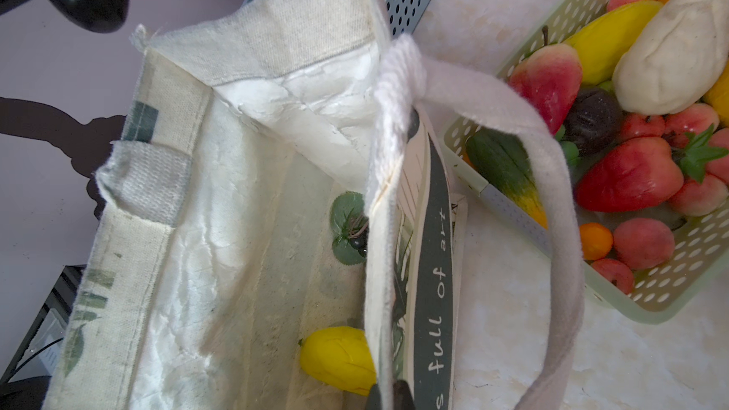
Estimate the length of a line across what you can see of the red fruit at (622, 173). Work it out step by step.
Actual size ≈ 5.2 cm
Opposite edges: (612, 150), (639, 209)
Size in the image = √((639 − 612)² + (209 − 150)²) = 65 px
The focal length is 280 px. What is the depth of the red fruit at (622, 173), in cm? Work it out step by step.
Depth = focal length × actual size ÷ size in the image = 280 × 5.2 ÷ 65 = 22.4 cm
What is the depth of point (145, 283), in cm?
15.0
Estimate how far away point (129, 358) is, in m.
0.145
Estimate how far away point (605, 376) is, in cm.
25.2
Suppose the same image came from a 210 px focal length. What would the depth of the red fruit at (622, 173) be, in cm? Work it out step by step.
Depth = focal length × actual size ÷ size in the image = 210 × 5.2 ÷ 65 = 16.8 cm
